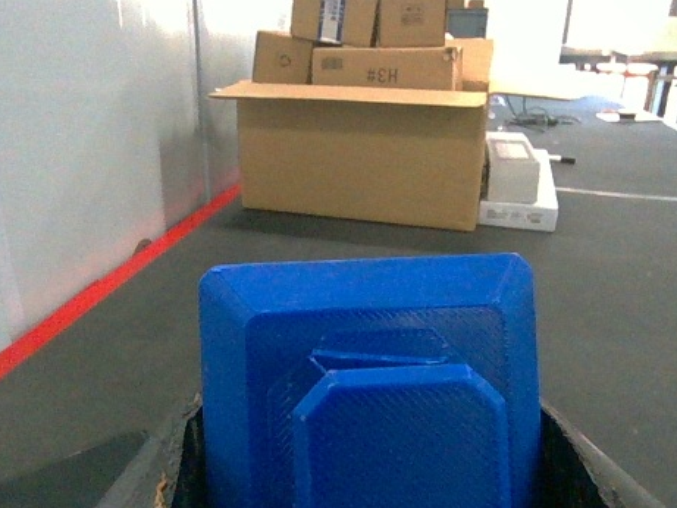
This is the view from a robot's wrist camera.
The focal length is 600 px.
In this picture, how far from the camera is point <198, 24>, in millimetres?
Somewhere near 1179 millimetres.

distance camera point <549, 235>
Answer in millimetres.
Point <549, 235> sits about 1115 millimetres away.

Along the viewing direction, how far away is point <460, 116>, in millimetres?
Somewhere near 1050 millimetres.

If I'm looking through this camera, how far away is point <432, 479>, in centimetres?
About 7 centimetres.

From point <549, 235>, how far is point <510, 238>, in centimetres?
Straight line: 8 centimetres.

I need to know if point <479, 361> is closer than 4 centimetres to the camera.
no

